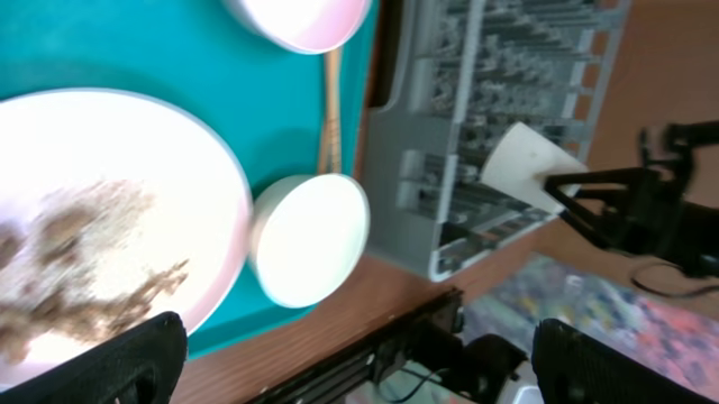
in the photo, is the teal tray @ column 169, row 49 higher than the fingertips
yep
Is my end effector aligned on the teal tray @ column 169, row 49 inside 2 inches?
nope
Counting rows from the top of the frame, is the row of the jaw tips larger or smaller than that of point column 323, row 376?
smaller
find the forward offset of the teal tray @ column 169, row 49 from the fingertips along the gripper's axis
17.9 centimetres
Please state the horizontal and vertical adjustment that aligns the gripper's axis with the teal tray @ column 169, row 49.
left 12.2 centimetres; up 5.8 centimetres
